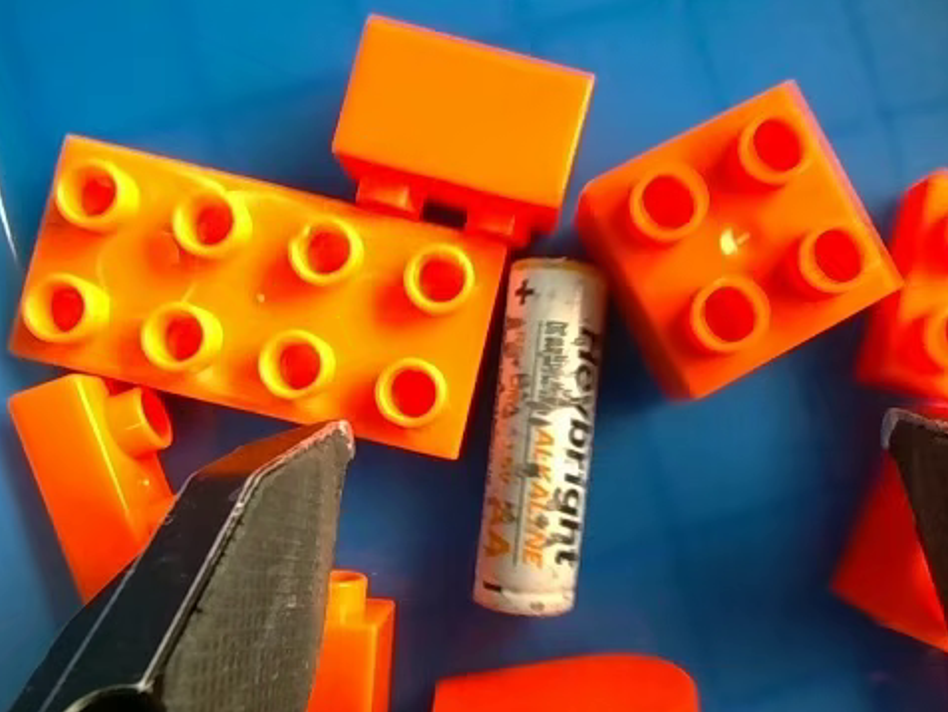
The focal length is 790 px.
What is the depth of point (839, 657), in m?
0.116
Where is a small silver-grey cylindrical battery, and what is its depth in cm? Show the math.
Location: (555, 303)
Endpoints: (522, 612), (561, 258)
Size in the image = sqrt((561 - 522)**2 + (612 - 258)**2) = 356 px
Actual size ~ 4.7 cm
Depth = focal length * actual size / size in the image = 790 * 4.7 / 356 = 10.4 cm
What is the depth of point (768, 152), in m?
0.102
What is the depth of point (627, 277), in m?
0.103
